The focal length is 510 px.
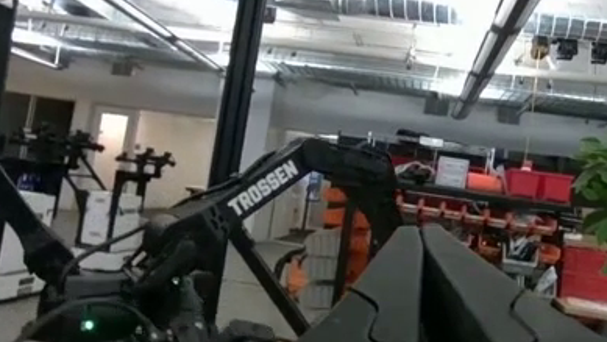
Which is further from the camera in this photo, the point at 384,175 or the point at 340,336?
the point at 384,175

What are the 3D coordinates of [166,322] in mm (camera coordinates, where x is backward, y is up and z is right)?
(-539, -155, -138)

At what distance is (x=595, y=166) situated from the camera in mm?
494

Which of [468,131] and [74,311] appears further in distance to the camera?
[468,131]

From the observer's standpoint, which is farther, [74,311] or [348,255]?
[348,255]

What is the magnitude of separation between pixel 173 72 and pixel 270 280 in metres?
4.00

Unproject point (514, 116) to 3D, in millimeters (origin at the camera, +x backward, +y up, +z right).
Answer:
(-4163, 475, 1837)

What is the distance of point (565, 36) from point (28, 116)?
4.33m

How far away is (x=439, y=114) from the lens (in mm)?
4314

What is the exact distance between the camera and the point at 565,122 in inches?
159.52

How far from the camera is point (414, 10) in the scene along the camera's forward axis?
341.2cm

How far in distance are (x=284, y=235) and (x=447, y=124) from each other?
1.72 m

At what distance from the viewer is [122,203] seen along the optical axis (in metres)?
3.76

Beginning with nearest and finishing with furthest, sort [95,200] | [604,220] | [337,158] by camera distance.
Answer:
[604,220] < [337,158] < [95,200]

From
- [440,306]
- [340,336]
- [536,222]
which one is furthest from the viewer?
[536,222]

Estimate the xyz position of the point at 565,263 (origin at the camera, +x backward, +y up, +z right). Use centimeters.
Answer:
(-197.2, -38.6, 109.3)

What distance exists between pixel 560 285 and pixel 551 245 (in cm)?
17.8

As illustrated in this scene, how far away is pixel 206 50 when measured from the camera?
439.2cm

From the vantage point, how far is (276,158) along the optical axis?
2.022 feet

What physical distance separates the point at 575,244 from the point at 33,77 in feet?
14.69

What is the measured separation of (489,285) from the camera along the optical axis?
0.238 ft

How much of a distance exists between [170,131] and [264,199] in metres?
3.96

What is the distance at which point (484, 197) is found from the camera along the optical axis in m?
2.02
